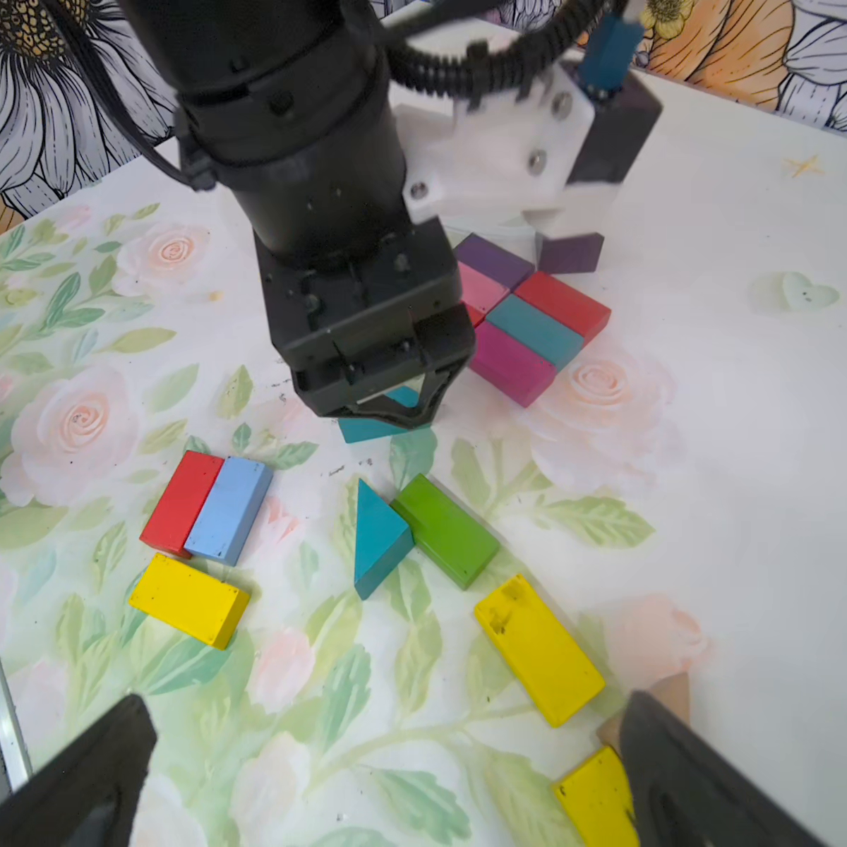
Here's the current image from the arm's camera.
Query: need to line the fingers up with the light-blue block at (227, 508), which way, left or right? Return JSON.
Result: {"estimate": "left"}
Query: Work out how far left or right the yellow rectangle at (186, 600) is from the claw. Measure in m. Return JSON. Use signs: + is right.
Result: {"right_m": -0.109}
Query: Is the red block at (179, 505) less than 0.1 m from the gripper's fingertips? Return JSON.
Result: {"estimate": false}
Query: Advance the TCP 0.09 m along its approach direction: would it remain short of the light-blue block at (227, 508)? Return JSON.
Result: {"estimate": true}
